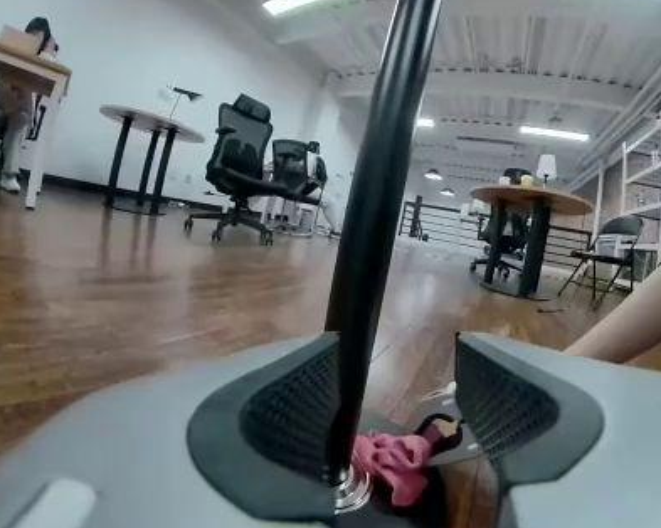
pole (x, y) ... [386, 163]
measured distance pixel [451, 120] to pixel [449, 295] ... 4.74 m
